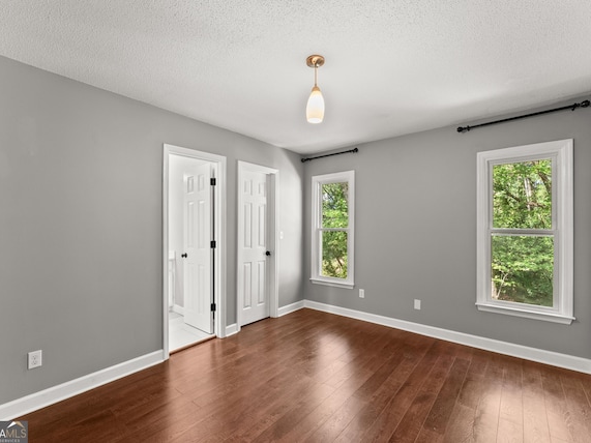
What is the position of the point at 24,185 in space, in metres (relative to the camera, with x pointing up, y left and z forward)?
(0.27, 2.01, 2.15)

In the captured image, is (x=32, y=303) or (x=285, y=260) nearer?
(x=32, y=303)

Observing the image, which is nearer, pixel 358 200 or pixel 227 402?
pixel 227 402

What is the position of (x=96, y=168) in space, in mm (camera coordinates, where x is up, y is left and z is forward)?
(467, 1741, 2540)

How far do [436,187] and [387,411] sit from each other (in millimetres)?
2582

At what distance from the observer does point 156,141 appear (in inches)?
117

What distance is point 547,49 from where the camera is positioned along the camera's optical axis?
80.8 inches

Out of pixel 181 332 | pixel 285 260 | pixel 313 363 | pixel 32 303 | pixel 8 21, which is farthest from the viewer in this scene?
pixel 285 260

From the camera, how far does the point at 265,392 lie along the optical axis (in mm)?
2398

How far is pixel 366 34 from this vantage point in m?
1.86

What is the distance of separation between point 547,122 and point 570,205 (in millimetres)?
857

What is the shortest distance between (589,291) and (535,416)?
1402mm

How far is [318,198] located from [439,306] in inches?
93.0

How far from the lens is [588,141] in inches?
108

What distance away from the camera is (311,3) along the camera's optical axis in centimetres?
160

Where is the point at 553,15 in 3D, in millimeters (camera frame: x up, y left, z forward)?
(1204, -1501, 1717)

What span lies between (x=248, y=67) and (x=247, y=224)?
2189 millimetres

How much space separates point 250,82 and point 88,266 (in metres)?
2.10

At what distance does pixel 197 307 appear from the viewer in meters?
3.88

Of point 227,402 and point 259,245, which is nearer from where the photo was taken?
point 227,402

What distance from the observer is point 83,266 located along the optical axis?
2.44 m

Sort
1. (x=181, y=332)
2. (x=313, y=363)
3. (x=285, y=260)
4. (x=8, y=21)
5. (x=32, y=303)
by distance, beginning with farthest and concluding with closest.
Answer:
(x=285, y=260) → (x=181, y=332) → (x=313, y=363) → (x=32, y=303) → (x=8, y=21)

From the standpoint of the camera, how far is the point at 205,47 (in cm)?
200
